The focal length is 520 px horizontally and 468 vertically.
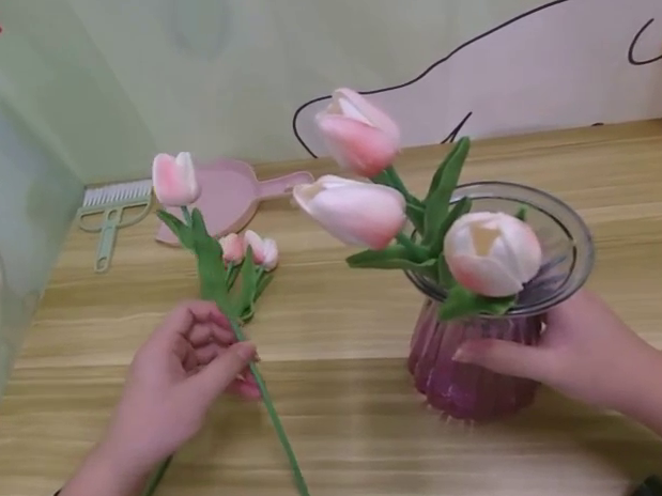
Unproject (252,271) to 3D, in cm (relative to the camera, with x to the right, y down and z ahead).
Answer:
(-8.2, 2.8, 54.2)

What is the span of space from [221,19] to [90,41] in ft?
0.501

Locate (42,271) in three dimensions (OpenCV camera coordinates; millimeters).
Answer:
(-343, 31, 589)

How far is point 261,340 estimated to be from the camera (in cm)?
51.8

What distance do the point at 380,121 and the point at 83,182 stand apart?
56.2cm

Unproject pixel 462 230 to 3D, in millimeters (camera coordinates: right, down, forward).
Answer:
(45, -7, 186)

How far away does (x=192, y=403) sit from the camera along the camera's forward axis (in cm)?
35.7

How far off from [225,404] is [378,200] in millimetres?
336

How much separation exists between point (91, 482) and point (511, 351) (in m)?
0.288

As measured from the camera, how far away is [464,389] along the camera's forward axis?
0.391 meters

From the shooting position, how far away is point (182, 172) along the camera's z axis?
36.4 cm

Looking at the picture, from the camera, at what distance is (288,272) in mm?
570

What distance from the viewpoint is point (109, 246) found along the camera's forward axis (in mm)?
625

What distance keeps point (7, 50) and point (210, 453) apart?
1.645ft

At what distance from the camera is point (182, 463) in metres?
0.451

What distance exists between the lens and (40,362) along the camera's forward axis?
53.6 centimetres

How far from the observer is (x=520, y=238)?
0.598 feet

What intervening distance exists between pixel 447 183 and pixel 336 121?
7.5 cm
